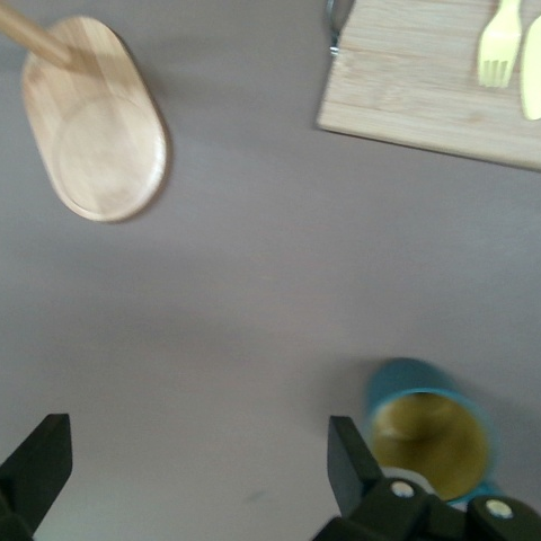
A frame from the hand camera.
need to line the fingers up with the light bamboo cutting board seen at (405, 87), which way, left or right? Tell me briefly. Looks like right.
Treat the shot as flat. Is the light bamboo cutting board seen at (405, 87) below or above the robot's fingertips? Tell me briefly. In the shot, the light bamboo cutting board seen at (405, 87) is above the robot's fingertips.
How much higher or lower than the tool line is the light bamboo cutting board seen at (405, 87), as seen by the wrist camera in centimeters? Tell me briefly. Offset is 19.9 centimetres up.
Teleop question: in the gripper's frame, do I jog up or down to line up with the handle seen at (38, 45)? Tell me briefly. Move the gripper up.
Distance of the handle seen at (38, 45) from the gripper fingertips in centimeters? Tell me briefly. It's 41.7 centimetres.
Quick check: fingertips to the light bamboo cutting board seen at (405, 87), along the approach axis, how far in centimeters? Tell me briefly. Estimated 21.0 centimetres.
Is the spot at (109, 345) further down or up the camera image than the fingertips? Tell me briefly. In the camera image, the spot at (109, 345) appears further up.
